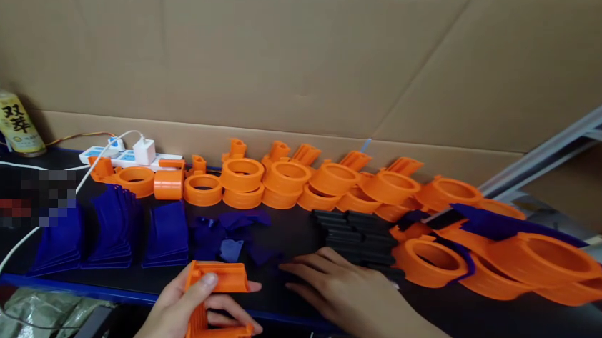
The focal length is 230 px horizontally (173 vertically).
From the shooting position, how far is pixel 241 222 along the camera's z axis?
360 mm

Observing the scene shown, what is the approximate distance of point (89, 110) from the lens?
0.36 metres

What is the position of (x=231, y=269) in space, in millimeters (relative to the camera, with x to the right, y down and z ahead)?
(-68, 143, 228)

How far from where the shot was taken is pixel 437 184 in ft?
1.79

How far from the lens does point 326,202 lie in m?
0.49

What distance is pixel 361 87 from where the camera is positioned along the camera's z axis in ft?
1.60

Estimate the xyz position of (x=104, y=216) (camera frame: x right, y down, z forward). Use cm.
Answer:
(-27.4, 8.8, 25.3)

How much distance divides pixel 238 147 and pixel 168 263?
1.003 feet

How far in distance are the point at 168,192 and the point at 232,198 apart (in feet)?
0.41

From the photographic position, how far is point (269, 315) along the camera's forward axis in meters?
0.34

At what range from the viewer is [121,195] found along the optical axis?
0.861ft

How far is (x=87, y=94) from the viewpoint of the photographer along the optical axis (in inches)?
13.55

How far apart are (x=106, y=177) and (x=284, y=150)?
1.227 ft

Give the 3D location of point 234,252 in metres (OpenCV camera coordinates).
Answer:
(-0.087, 0.156, 0.302)

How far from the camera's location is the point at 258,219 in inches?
15.24

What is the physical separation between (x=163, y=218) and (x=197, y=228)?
0.198 ft

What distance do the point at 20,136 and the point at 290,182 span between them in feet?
1.85
